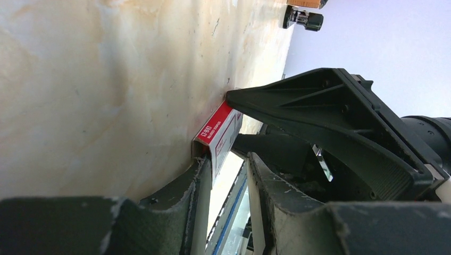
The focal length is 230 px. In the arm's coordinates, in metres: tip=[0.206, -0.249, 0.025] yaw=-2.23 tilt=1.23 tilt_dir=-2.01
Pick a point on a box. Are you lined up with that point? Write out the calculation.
Box: at (215, 138)
Where the gripper would land if lowered vertically: (202, 150)
Gap right in the picture ≈ -0.004 m
Gap up in the picture ≈ 0.016 m
Picture right, in the arm's axes = (cos(yaw), sin(yaw)) = (cos(-2.23), sin(-2.23)) = (-0.612, -0.790)
Picture up, in the arm's axes = (-sin(yaw), cos(yaw)) = (0.790, -0.612)
Move = gap right * picture right + gap up * picture up = -0.004 * (-0.612, -0.790) + 0.016 * (0.790, -0.612) = (0.015, -0.007) m
Goal = tip + move = (0.206, -0.249) + (0.015, -0.007) = (0.221, -0.256) m
Length of the move = sqrt(0.015^2 + (-0.007)^2) = 0.017 m
Lined up (within 0.02 m)? 0.017 < 0.02, so yes
